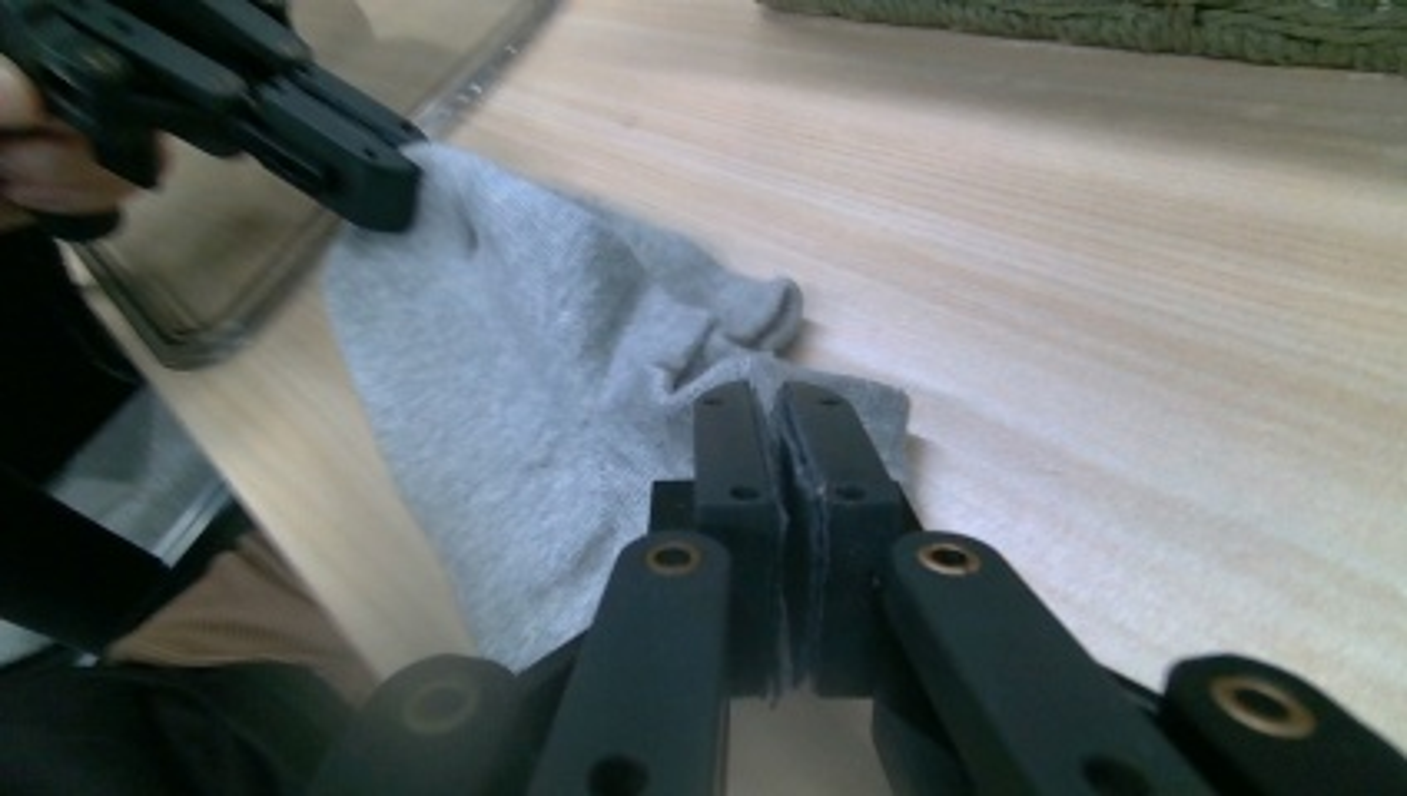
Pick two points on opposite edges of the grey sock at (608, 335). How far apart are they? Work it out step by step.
Real size ≈ 9.4 cm
Edges: (382, 451), (734, 272)
Apparent size = √((734 − 382)² + (451 − 272)²) = 395 px
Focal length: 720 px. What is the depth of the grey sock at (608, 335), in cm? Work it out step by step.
Depth = focal length × real size ÷ apparent size = 720 × 9.4 ÷ 395 = 17.1 cm
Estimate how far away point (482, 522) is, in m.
0.150
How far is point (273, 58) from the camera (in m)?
0.191
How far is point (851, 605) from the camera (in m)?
0.076
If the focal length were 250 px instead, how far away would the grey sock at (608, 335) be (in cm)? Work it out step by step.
Depth = focal length × real size ÷ apparent size = 250 × 9.4 ÷ 395 = 5.9 cm
